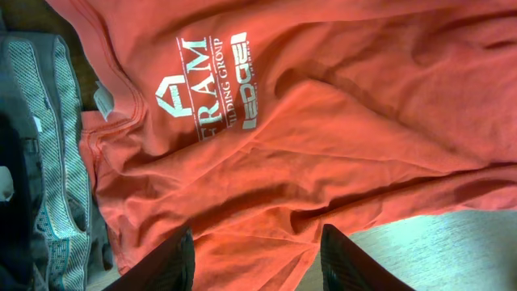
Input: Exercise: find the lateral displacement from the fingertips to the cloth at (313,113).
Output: Roughly 5.4 centimeters right.
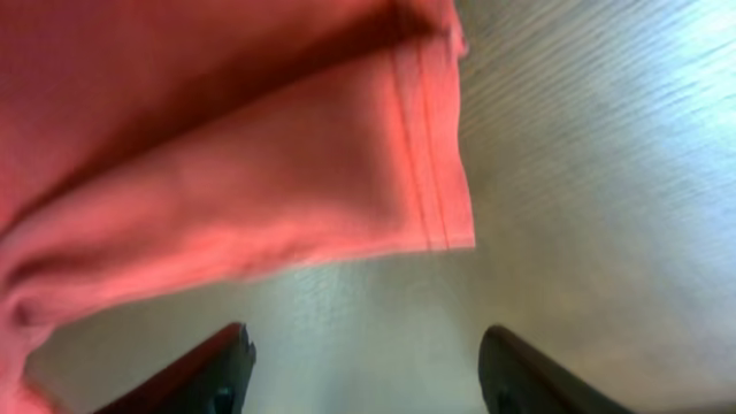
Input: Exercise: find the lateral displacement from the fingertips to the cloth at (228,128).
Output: Roughly 4.9 centimeters left.
